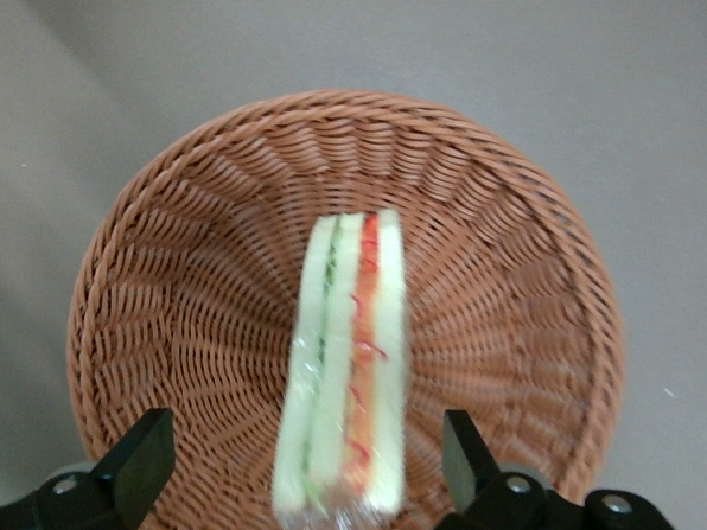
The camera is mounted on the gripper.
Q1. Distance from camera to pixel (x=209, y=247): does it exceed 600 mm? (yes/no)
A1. No

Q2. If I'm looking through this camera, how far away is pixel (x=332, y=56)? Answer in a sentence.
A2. I'd say 273 mm.

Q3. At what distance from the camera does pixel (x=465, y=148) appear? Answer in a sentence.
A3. The depth is 223 mm.

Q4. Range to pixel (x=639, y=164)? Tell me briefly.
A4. About 277 mm from the camera.

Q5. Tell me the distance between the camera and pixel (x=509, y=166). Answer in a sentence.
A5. Its depth is about 225 mm.

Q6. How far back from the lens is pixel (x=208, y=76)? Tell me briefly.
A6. Depth: 275 mm.

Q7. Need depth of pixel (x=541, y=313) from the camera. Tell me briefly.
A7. About 262 mm.

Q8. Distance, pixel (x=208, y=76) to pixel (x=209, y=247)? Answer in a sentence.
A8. My estimate is 103 mm.

